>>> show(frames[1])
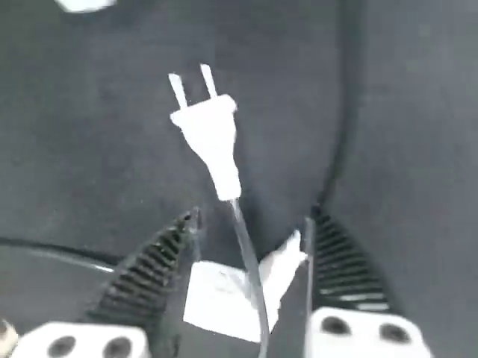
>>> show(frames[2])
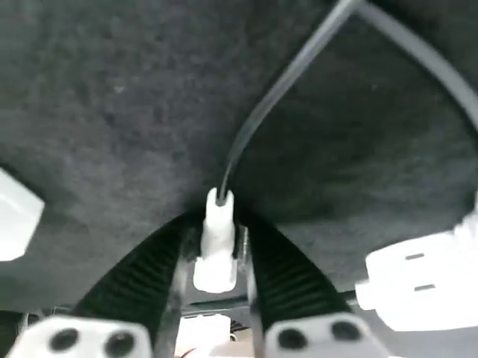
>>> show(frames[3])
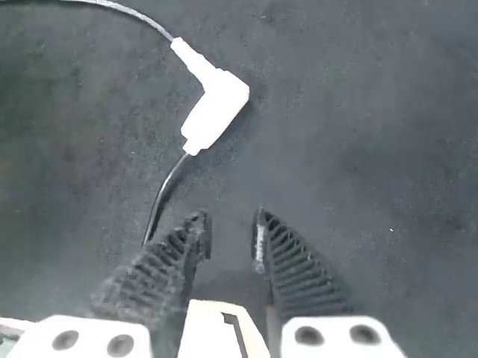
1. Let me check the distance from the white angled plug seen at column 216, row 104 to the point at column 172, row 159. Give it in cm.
about 5.3 centimeters
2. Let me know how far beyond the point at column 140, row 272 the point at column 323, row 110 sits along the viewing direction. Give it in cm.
about 14.3 centimeters
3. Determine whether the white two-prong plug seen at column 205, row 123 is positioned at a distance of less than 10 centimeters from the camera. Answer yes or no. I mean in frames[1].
no
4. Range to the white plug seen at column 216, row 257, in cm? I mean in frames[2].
about 11.4 centimeters
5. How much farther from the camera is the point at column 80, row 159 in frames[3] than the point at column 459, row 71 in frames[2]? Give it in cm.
16.9 centimeters
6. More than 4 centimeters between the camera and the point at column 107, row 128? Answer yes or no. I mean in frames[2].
yes
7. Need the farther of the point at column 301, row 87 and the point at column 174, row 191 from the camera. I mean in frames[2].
the point at column 174, row 191
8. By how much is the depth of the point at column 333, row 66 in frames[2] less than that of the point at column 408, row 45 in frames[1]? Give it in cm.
6.3 centimeters
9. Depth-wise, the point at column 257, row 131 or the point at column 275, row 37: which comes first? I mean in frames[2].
the point at column 275, row 37
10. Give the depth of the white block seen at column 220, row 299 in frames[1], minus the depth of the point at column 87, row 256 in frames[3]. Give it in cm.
-7.8 centimeters
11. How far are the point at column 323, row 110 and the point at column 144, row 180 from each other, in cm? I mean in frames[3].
about 13.5 centimeters
